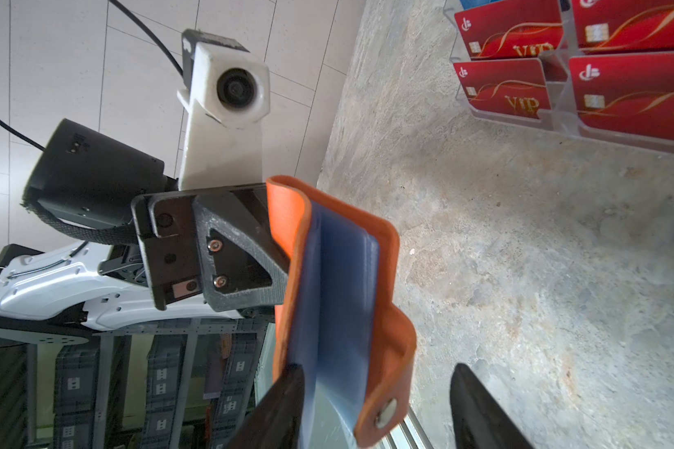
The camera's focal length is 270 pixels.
Question: To carry something from the racked red card near column 515, row 27 over to the red credit card near column 660, row 3, which direction in the camera image does the arm travel, right or left?
Answer: right

Question: If this photo were printed on thin paper and held up to a light, would the racked red card near column 515, row 27 look to the left or right of the red credit card near column 660, row 3 when seen from the front?
Answer: left

Question: By the rule that equal-sized things look smaller with distance, which of two equal-sized objects at these positions would seem largest, the red credit card near column 660, row 3 or the racked red card near column 515, row 27?
Answer: the red credit card

